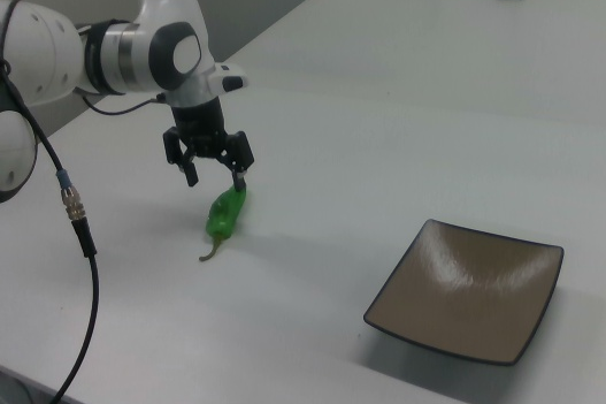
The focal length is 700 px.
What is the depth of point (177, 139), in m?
1.155
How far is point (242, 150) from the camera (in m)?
1.116
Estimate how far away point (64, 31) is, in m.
0.735
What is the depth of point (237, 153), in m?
1.113
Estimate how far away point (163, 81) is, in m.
0.951
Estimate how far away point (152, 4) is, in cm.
98.0
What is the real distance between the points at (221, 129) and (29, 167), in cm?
51.0
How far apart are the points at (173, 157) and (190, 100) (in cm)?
15.1
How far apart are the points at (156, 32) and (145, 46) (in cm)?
2.6
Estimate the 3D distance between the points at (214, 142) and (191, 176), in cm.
10.4
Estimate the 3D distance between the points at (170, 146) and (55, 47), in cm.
45.5
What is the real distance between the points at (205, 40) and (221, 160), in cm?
19.7
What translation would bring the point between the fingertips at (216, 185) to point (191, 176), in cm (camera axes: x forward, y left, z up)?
0.3, 4.4, 1.5
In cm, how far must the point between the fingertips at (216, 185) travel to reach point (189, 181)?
4.8
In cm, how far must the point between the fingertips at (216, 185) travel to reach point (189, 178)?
4.8
